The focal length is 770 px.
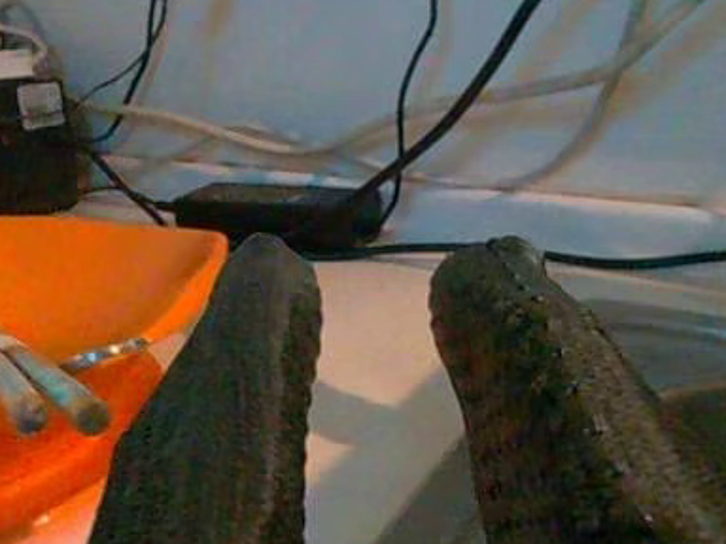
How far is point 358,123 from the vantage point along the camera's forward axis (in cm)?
47.9

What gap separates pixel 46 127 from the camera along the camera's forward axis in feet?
1.821

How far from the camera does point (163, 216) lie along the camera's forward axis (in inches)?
21.13

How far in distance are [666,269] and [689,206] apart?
0.115ft

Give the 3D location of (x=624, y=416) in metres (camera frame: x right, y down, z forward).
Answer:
(0.022, 0.012, 0.066)

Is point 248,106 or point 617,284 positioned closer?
point 617,284

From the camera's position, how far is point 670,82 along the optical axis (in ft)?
1.248

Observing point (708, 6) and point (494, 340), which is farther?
point (708, 6)

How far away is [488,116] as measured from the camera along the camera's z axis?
1.435 feet

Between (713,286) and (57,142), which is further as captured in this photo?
(57,142)

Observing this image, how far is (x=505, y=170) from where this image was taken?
0.449m

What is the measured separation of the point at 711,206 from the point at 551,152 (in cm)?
8.7

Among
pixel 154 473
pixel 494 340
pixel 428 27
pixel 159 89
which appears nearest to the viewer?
pixel 154 473

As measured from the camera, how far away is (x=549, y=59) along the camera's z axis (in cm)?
40.2

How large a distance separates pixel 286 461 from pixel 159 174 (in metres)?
0.537

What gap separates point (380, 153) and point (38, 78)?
0.275 metres

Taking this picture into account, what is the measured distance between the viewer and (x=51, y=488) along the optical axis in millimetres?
243

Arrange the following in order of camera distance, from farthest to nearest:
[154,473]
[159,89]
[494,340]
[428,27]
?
[159,89] → [428,27] → [494,340] → [154,473]

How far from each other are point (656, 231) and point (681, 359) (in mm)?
102

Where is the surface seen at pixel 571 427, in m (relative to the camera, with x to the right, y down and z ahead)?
(0.018, 0.013, 0.067)

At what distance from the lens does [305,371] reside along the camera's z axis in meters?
0.080

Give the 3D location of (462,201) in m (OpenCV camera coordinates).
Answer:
(0.059, -0.043, 0.459)
